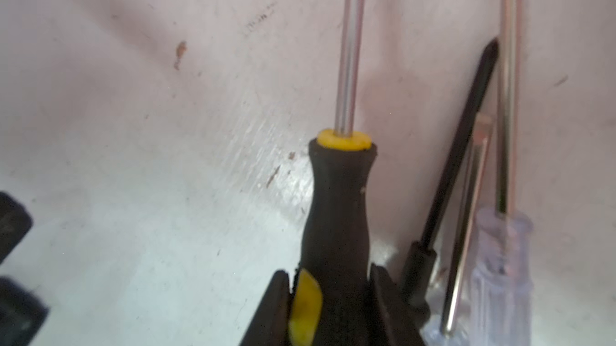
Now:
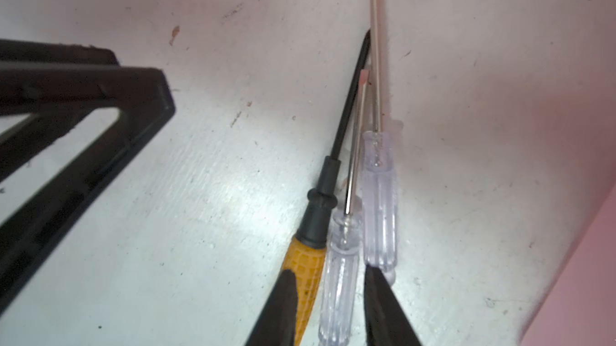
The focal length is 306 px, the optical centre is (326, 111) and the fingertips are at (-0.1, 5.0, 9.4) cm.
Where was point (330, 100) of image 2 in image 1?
[421, 155]
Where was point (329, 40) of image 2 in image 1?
[417, 59]
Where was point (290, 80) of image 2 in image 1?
[355, 123]
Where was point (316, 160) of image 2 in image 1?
[398, 244]
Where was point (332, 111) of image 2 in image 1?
[424, 171]
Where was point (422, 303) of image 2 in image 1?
out of view
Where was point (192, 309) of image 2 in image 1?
out of view
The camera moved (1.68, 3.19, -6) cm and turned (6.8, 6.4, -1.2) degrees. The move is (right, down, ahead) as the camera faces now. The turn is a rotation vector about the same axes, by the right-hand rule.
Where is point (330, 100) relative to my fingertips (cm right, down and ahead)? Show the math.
Match in image 1: (421, 155)
Lens distortion: small
With the camera's turn undone = (421, 155) rotated by (-6.8, -6.4, 1.2) degrees = (385, 193)
Parallax in y = 193 - 100 = 93 px
Pixels from centre = 193 - 111 = 82 px
Depth = (focal length × move down - pixels from centre × move ahead) / parallax = (306 × 3.19 - 82 × (-6)) / 93 = (976.14 - (-492)) / 93 = 1468.14 / 93 = 15.8 cm
Right of the camera = (x - centre x) × depth / focal length = (330 - 326) × 15.8 / 306 = 0.2 cm
Down from the camera = (y - centre y) × depth / focal length = (100 - 111) × 15.8 / 306 = -0.6 cm
Offset = (right, down, depth) - fingertips = (0.2, -0.6, 15.8) - (-0.1, 5.0, 9.4) = (0.3, -5.6, 6.4) cm
Is that point where the fingertips would close? no
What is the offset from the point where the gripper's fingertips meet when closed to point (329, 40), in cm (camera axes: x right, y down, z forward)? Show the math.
Match in image 1: (417, 59)
Lens distortion: small
With the camera's turn undone = (417, 59) rotated by (-6.8, -6.4, 1.2) degrees = (381, 98)
Parallax in y = 98 - 40 = 58 px
Pixels from centre = 98 - 111 = -13 px
Depth = (focal length × move down - pixels from centre × move ahead) / parallax = (306 × 3.19 - (-13) × (-6)) / 58 = (976.14 - 78) / 58 = 898.14 / 58 = 15.5 cm
Right of the camera ≈ 0.2 cm
Down from the camera ≈ -3.4 cm
Offset = (right, down, depth) - fingertips = (0.2, -3.4, 15.5) - (-0.1, 5.0, 9.4) = (0.3, -8.4, 6.1) cm
Is that point where the fingertips would close? no
